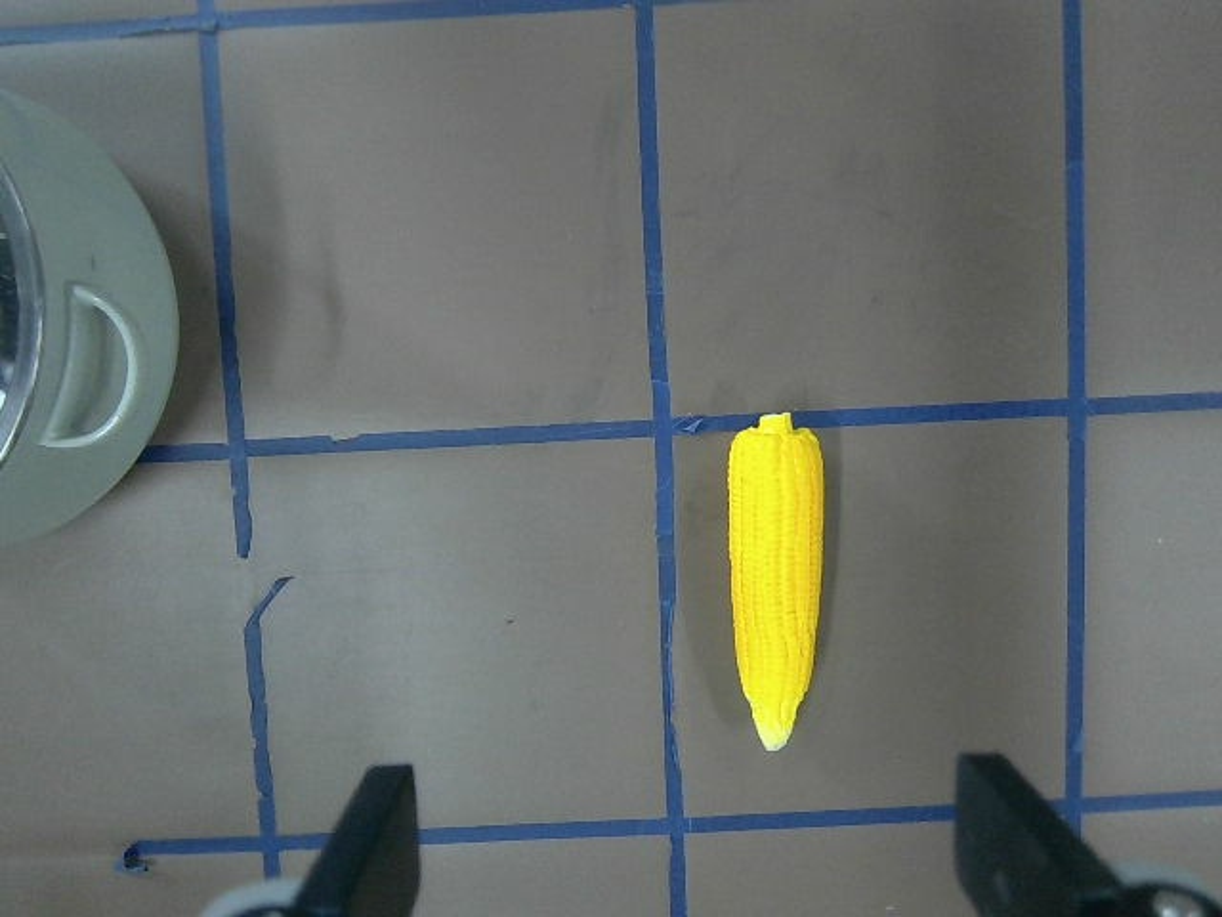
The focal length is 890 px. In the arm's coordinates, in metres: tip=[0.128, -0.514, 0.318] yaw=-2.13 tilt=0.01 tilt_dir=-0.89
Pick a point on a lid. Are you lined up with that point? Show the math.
Lid: at (20, 253)
Where the gripper would land: (639, 505)
Gap right in the picture ~ -0.256 m
Gap up in the picture ~ 0.132 m
Picture right, in the arm's axes = (cos(yaw), sin(yaw)) = (cos(-2.13), sin(-2.13)) = (-0.531, -0.848)
Picture up, in the arm's axes = (-sin(yaw), cos(yaw)) = (0.848, -0.531)
Move = gap right * picture right + gap up * picture up = -0.256 * (-0.531, -0.848) + 0.132 * (0.848, -0.531) = (0.248, 0.147) m
Goal = tip + move = (0.128, -0.514) + (0.248, 0.147) = (0.376, -0.367) m
Distance to move = sqrt(0.248**2 + 0.147**2) = 0.288 m
Lined up (within 0.02 m)? 0.288 >= 0.02, so no
